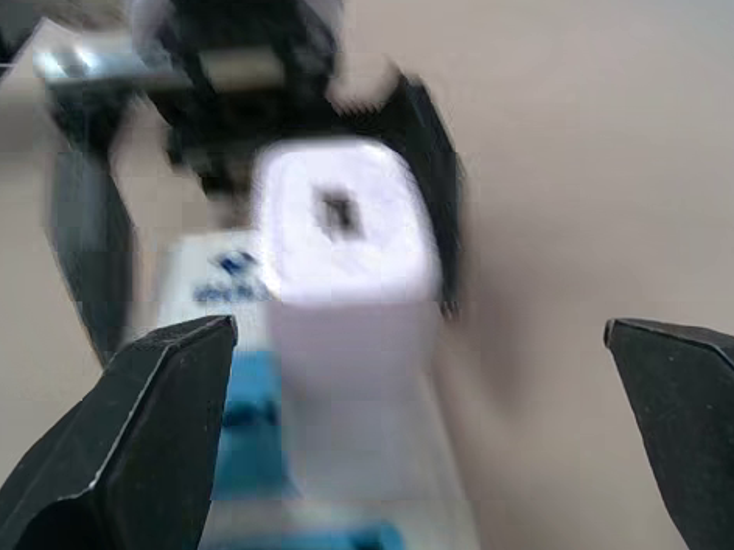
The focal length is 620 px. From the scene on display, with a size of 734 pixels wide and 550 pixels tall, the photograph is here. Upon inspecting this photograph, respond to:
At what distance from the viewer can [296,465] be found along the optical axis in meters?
0.11

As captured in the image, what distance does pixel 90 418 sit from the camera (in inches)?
2.58

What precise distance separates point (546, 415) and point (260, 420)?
2.82 inches

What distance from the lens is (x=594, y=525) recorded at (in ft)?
0.40

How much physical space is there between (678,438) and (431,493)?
42 millimetres

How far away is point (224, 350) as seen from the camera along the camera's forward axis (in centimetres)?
10.1

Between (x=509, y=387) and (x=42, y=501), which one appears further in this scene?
(x=509, y=387)

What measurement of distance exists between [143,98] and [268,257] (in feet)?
0.28

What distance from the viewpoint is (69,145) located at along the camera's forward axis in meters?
0.14

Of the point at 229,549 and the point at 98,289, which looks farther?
the point at 98,289

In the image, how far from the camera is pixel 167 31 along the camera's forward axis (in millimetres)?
150

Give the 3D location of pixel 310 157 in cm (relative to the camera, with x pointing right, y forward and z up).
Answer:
(-1.0, 11.1, 2.1)

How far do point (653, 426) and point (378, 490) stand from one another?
46 millimetres

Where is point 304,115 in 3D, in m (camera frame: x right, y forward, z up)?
(-0.017, 0.171, 0.044)

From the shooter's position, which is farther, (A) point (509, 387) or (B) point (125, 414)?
(A) point (509, 387)

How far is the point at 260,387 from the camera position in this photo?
0.11 metres

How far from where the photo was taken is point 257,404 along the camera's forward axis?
0.363 ft

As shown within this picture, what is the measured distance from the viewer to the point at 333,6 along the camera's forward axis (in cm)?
16.8

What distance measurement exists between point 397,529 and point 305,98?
0.11 metres

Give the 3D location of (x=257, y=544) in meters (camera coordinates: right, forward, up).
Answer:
(-0.016, 0.090, -0.040)

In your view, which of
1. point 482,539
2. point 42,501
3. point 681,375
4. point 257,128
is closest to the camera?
point 42,501

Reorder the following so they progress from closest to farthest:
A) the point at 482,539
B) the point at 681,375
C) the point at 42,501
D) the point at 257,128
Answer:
the point at 42,501, the point at 681,375, the point at 482,539, the point at 257,128
